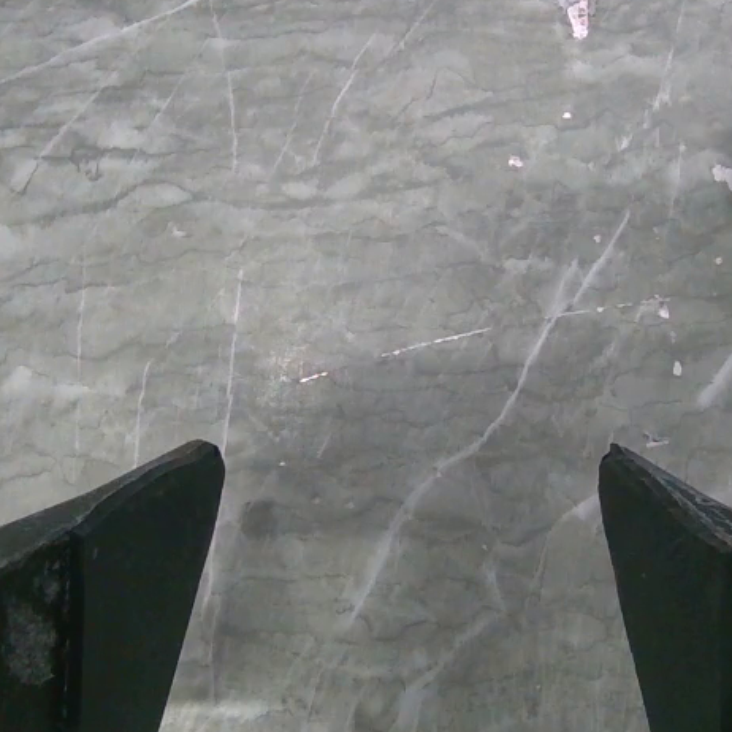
Which side edge, left or right, could the small white scrap located at (x=729, y=179) reach only after the longer sideways trip?
left
Cutting the print down the middle and keeping only the right piece, would you still have most of the small white scrap located at (x=729, y=179)?
yes
